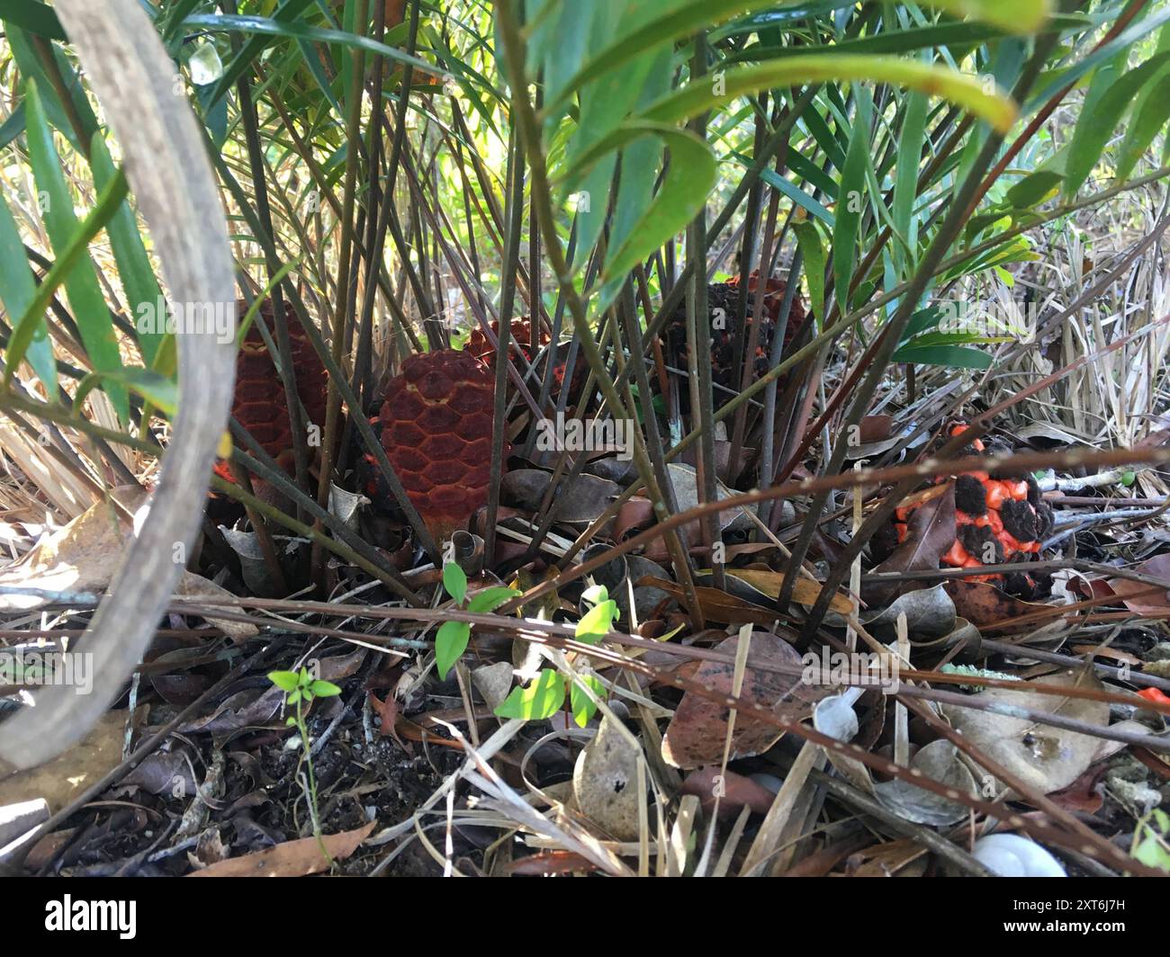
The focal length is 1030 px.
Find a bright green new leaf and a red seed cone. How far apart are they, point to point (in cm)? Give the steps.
Bright green new leaf: at (837, 71), depth ≈ 25.8 cm
Red seed cone: at (440, 435), depth ≈ 58.6 cm
Gap across the image ≈ 16.4 cm
Depth gap = 58.6 - 25.8 = 32.8 cm
Distance = √(gap across the image² + depth gap²) = √(16.4² + 32.8²) = 36.7 cm
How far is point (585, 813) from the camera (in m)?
0.465
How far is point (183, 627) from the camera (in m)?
0.566
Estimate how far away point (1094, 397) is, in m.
0.848
